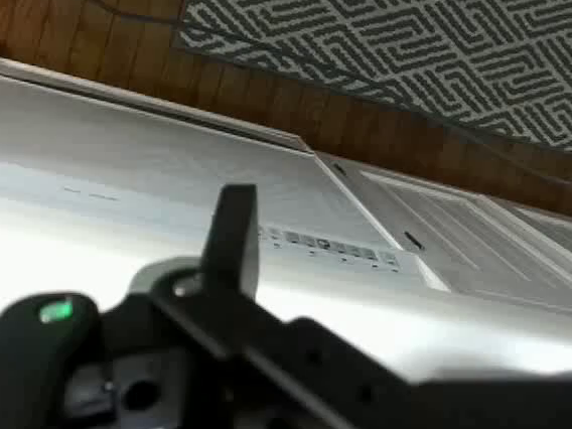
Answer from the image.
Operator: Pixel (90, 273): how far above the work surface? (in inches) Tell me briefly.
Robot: It's 0.0 inches up.
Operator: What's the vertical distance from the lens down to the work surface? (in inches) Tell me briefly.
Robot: The camera is at 21.7 inches.
